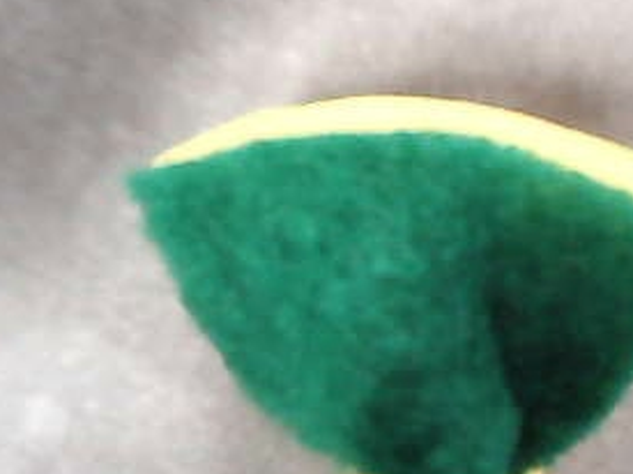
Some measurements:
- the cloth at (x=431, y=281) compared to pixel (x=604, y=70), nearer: The cloth at (x=431, y=281)
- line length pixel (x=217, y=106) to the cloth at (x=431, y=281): 2 inches
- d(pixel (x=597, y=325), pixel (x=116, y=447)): 3 inches
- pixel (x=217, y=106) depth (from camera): 6 inches
